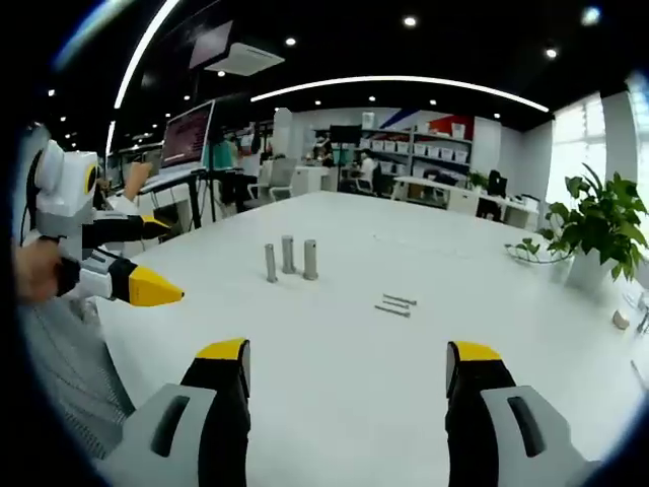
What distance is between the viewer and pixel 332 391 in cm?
16.8

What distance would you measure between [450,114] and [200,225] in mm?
6034

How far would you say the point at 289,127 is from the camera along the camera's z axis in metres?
5.363

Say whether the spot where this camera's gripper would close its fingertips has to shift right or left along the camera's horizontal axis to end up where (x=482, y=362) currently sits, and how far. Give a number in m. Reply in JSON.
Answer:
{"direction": "right", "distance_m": 0.086}

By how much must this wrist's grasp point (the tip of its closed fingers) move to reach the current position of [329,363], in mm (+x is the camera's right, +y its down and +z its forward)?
(-13, 58, 73)

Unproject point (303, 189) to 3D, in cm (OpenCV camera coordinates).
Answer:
(-59.3, -99.9, 357.4)

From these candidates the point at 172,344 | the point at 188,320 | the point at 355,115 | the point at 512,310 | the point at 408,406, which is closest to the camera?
the point at 408,406

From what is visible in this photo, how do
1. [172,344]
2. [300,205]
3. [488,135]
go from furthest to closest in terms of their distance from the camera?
[488,135] → [300,205] → [172,344]

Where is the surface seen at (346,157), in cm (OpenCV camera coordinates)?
(17.1, -187.5, 422.9)

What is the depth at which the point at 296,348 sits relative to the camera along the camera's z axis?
21.5 centimetres

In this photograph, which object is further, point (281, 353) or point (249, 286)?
point (249, 286)

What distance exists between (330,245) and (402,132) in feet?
17.999

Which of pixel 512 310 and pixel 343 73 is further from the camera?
pixel 343 73

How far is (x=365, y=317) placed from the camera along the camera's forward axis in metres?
0.271

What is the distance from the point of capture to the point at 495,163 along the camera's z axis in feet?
13.219

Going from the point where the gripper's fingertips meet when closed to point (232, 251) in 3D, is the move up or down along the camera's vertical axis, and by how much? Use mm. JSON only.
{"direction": "up", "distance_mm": 53}

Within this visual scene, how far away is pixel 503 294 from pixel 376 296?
0.256m

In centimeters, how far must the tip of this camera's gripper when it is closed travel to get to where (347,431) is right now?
9.0

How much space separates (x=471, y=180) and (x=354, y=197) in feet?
9.505

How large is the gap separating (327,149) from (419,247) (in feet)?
15.141

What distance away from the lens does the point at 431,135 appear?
177.21 inches

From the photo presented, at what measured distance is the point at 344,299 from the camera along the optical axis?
0.997 ft

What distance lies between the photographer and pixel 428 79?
111.07 inches

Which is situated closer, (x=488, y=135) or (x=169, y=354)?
(x=169, y=354)

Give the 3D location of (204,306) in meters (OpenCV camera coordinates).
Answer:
(-0.191, 0.085, 0.254)

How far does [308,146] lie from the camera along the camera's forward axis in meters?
5.632

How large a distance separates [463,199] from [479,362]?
3.002 m
